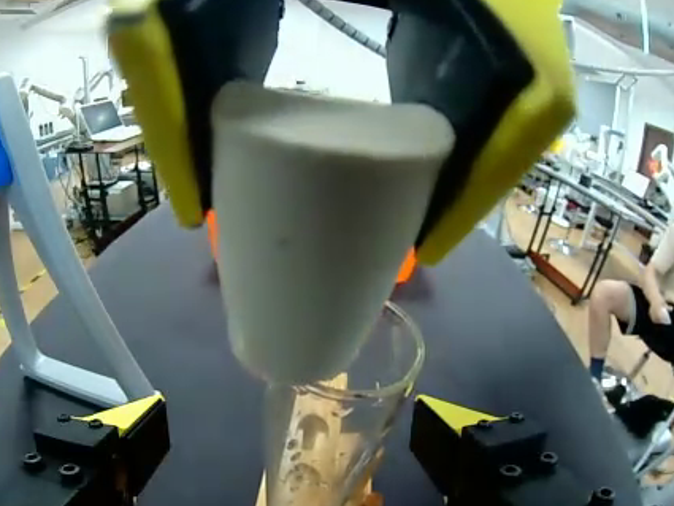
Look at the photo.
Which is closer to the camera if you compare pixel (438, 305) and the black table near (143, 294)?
Looks like the black table near (143, 294).
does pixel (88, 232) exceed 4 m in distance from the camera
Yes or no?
No.
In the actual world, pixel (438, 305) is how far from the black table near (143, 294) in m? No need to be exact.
Looks like 0.37 m.
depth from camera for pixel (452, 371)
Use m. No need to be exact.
0.32 m.
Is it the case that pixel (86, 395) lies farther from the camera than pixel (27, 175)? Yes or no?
Yes.
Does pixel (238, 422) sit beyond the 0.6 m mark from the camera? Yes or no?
No.
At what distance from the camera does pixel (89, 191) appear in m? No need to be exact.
I'd say 1.95 m.
